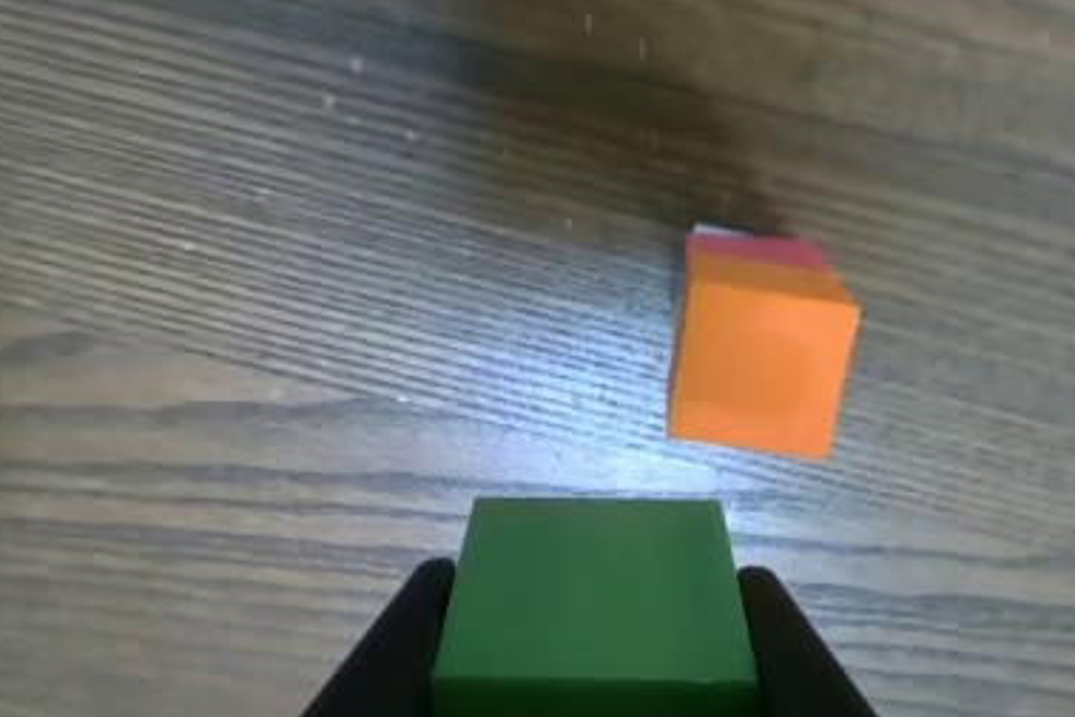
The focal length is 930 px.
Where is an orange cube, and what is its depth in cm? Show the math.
Location: (760, 365)
Endpoints: (677, 331), (851, 355)
Span in pixels = √((851 - 677)² + (355 - 331)²) = 176 px
Physical span ≈ 3.0 cm
Depth = focal length × physical span / span in pixels = 930 × 3.0 / 176 = 15.9 cm
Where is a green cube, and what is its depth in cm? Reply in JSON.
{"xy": [592, 584], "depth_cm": 8.6}
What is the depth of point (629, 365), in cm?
22.8
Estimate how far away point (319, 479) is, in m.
0.242
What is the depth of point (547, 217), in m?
0.220
